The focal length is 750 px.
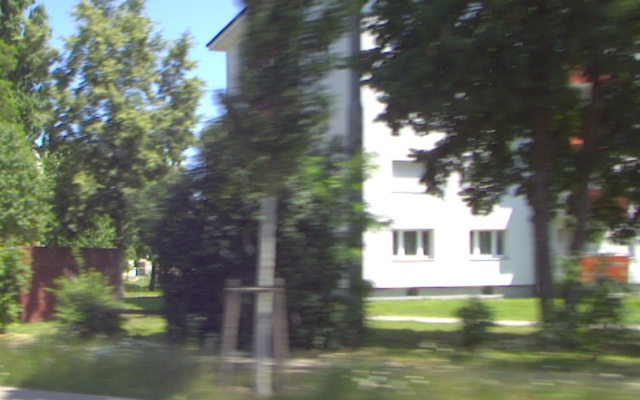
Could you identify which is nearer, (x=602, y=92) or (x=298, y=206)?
(x=298, y=206)

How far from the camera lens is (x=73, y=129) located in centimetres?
2339

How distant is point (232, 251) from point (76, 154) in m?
11.6

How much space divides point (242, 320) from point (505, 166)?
9119 mm

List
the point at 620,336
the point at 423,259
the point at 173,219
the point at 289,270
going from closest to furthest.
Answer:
the point at 620,336, the point at 289,270, the point at 173,219, the point at 423,259

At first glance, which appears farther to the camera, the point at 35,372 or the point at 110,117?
the point at 110,117

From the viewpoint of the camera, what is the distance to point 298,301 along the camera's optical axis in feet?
41.0

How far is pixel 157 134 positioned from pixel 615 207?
13.0 metres

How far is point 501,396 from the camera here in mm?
7868

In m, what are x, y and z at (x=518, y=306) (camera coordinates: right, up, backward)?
(7.22, -3.86, -29.43)

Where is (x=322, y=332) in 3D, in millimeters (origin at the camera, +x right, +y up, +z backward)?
(25, -2148, -12779)

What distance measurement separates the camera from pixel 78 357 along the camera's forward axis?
9.80m

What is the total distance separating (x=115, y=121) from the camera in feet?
78.3

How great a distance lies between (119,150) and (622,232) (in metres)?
14.7

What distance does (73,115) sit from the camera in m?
22.6

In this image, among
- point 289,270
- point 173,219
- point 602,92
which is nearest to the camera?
point 289,270

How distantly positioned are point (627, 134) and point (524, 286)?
61.1ft

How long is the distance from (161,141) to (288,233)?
12.9m

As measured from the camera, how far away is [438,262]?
104ft

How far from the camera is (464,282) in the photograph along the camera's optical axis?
106ft

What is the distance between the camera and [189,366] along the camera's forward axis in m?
8.90

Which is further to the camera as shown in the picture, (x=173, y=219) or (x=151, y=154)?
(x=151, y=154)

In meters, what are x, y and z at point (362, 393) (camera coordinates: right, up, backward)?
(0.42, -1.88, -7.67)
